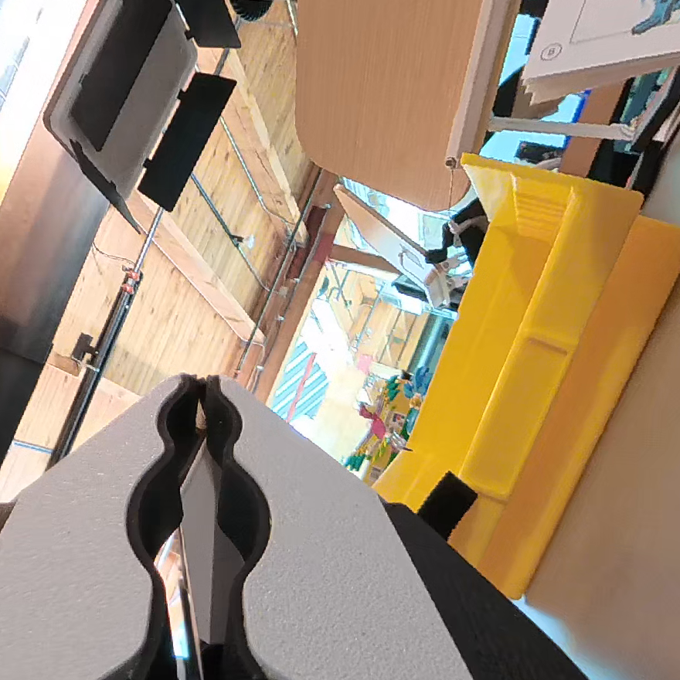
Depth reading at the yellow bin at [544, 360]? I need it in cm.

The depth is 30.7 cm.

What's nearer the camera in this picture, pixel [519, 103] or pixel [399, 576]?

Pretty sure it's pixel [399, 576].

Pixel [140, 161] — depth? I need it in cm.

Close to 101.0 cm.

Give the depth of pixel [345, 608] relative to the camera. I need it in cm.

Somewhere near 7.6 cm.

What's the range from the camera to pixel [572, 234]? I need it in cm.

Maybe 30.3 cm.

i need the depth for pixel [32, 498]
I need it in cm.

8.6 cm or so.

